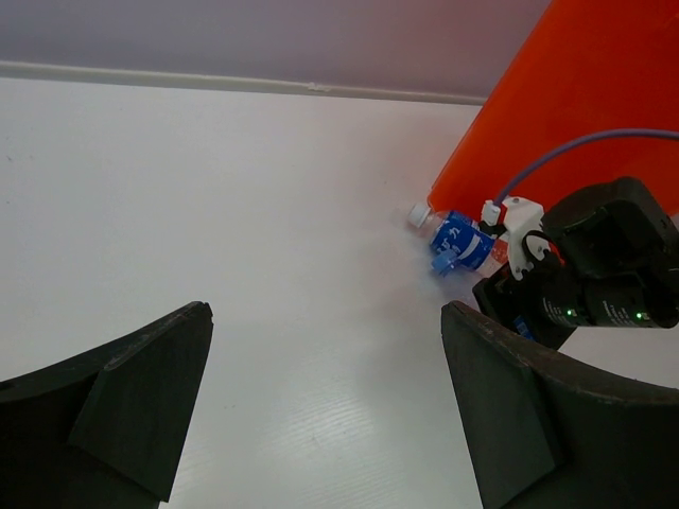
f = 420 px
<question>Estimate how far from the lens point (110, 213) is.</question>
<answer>45.3 centimeters</answer>
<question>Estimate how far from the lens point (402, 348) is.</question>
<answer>47.7 centimeters</answer>
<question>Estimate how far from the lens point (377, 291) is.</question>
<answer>51.0 centimeters</answer>
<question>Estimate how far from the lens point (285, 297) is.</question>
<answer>46.6 centimeters</answer>
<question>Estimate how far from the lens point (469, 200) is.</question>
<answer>57.4 centimeters</answer>
